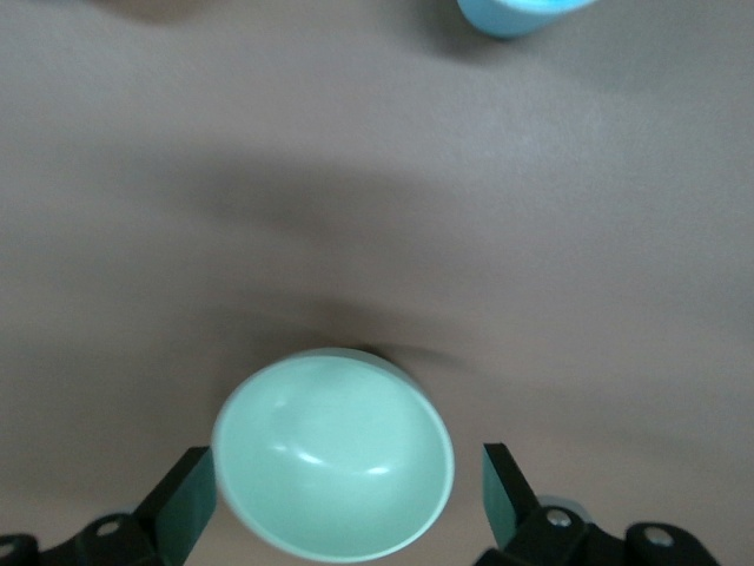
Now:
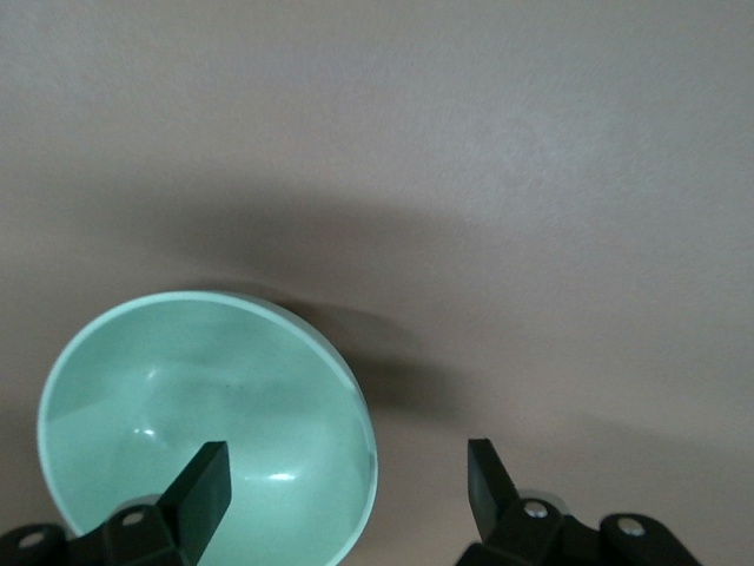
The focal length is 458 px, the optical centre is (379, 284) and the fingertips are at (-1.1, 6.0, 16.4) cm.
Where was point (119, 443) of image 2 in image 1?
[264, 459]
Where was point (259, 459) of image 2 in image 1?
[361, 459]
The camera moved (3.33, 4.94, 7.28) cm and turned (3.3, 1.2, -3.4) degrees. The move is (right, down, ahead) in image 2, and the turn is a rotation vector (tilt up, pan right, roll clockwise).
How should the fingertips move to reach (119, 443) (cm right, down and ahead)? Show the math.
In image 1: (264, 459)
Lens distortion: small
Without the rotation = (264, 459) rotated by (-3.3, -1.2, 3.4) degrees = (240, 483)
Shift in x = 240 - 119 = 121 px
Pixels from centre = 240 - 379 = -139 px
Depth = (focal length * move right - pixels from centre * move ahead) / shift = (458 * 3.33 - (-139) * 7.28) / 121 = (1525.14 - (-1011.92)) / 121 = 2537.06 / 121 = 21.0 cm
Right of the camera ~ -12.1 cm
Down from the camera ~ 7.4 cm
From the fingertips = (right, down, depth) - fingertips = (-12.1, 7.4, 21.0) - (-1.1, 6.0, 16.4) = (-11.0, 1.4, 4.6) cm
Would closing now pinch that exact spot? no
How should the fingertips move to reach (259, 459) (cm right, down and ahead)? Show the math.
In image 1: (361, 459)
Lens distortion: small
Without the rotation = (361, 459) rotated by (-3.3, -1.2, 3.4) degrees = (339, 488)
Shift in x = 339 - 259 = 80 px
Pixels from centre = 339 - 379 = -40 px
Depth = (focal length * move right - pixels from centre * move ahead) / shift = (458 * 3.33 - (-40) * 7.28) / 80 = (1525.14 - (-291.2)) / 80 = 1816.34 / 80 = 22.7 cm
Right of the camera = (x - centre x) * depth / focal length = (259 - 379) * 22.7 / 458 = -5.9 cm
Down from the camera = (y - centre y) * depth / focal length = (459 - 284) * 22.7 / 458 = 8.7 cm
From the fingertips = (right, down, depth) - fingertips = (-5.9, 8.7, 22.7) - (-1.1, 6.0, 16.4) = (-4.8, 2.7, 6.3) cm
Would closing now pinch that exact spot? no
